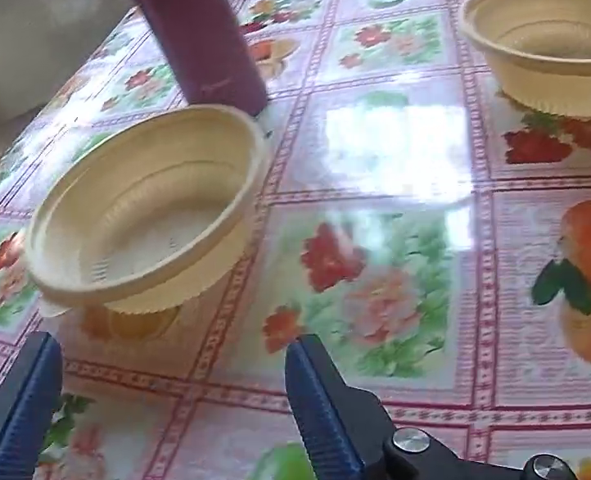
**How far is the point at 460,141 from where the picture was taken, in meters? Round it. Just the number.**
0.28

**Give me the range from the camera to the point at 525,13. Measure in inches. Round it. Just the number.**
13

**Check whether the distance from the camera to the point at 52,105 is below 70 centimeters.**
Yes

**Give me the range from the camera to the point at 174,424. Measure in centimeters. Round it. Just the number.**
21

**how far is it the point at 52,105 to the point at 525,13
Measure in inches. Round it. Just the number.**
19

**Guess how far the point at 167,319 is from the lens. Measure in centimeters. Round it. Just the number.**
25

